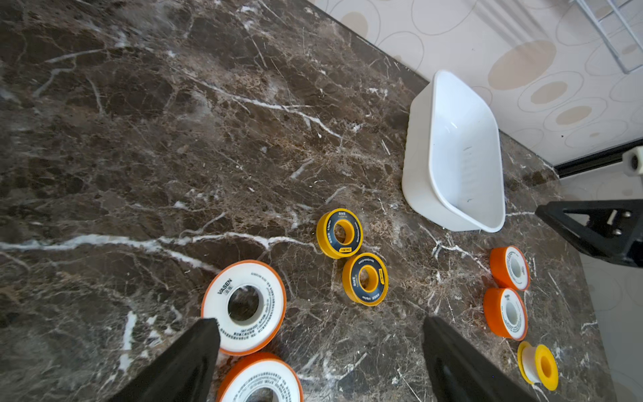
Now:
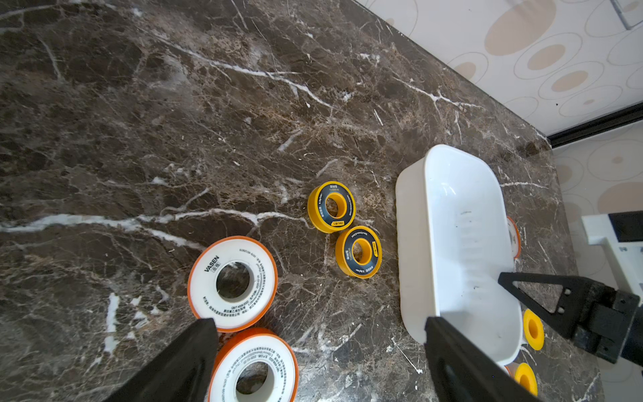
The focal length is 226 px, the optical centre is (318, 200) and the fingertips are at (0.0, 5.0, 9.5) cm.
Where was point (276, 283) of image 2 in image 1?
[284, 308]
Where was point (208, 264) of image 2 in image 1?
[221, 286]
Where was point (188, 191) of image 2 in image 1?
[205, 215]
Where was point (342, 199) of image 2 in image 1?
[350, 226]
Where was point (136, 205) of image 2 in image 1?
[158, 227]
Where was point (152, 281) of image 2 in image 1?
[167, 301]
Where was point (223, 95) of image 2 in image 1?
[242, 127]
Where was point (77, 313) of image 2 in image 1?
[97, 329]
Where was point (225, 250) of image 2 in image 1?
[237, 273]
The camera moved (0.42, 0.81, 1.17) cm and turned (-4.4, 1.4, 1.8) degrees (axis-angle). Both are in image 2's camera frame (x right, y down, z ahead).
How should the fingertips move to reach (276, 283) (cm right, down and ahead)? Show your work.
In image 1: (284, 308)
Lens distortion: small
Corrected for the turn = (284, 308) rotated by (4.4, -1.4, -1.8) degrees = (283, 289)
Disparity in x = 283 - 276 = 7 px, too small to triangulate
Depth by eye ≈ 20.7 cm
Right of the camera ≈ -3.9 cm
Down from the camera ≈ 7.2 cm
From the fingertips = (right, down, depth) - fingertips = (-3.9, 7.2, 20.7) - (0.0, 5.0, 9.5) = (-3.9, 2.2, 11.2) cm
Between the fingers? no
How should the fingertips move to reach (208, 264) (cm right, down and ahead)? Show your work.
In image 1: (221, 286)
Lens distortion: small
Corrected for the turn = (221, 286) rotated by (4.4, -1.4, -1.8) degrees = (219, 270)
Disparity in x = 219 - 208 = 11 px
Pixels from centre = 219 - 318 = -99 px
Depth = (focal length · move right - pixels from centre · move ahead) / disparity = (226 · 0.42 - (-99) · 1.17) / 11 = (94.92 - (-115.83)) / 11 = 210.75 / 11 = 19.2 cm
Right of the camera ≈ -9.4 cm
Down from the camera ≈ 5.1 cm
From the fingertips = (right, down, depth) - fingertips = (-9.4, 5.1, 19.2) - (0.0, 5.0, 9.5) = (-9.4, 0.1, 9.7) cm
Between the fingers? no
